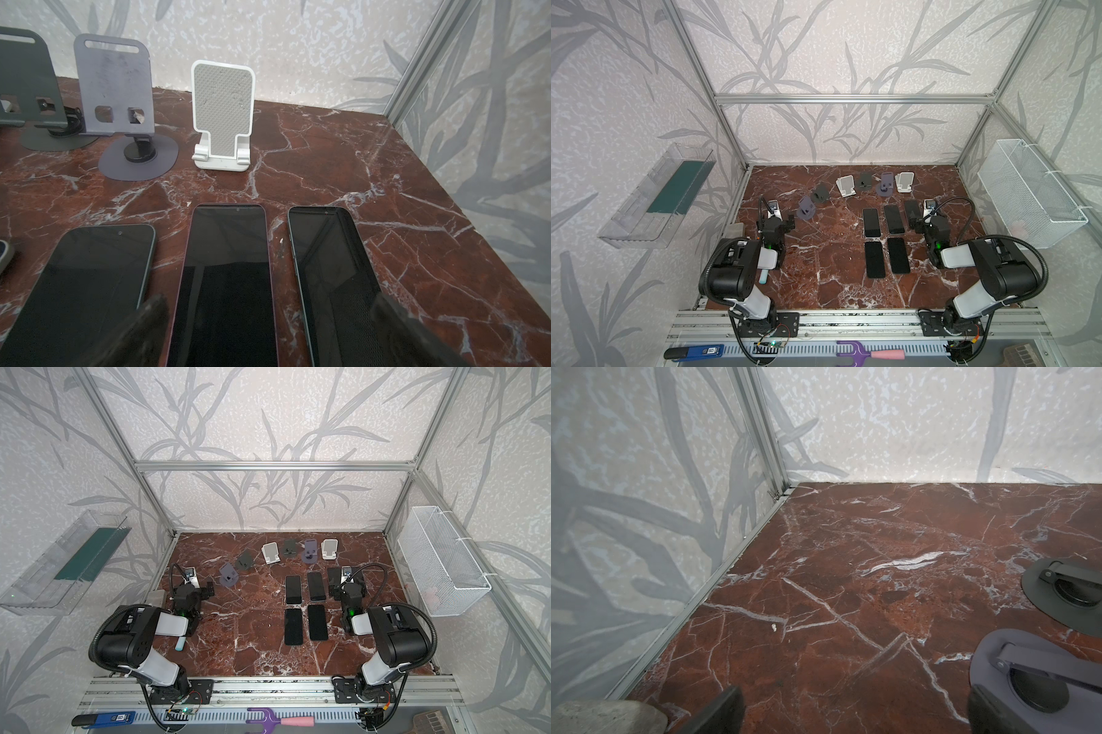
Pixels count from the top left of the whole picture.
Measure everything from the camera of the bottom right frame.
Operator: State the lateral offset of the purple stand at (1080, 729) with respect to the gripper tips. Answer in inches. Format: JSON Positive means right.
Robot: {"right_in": 5.6}
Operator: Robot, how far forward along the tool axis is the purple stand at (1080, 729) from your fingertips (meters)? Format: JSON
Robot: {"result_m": 0.023}
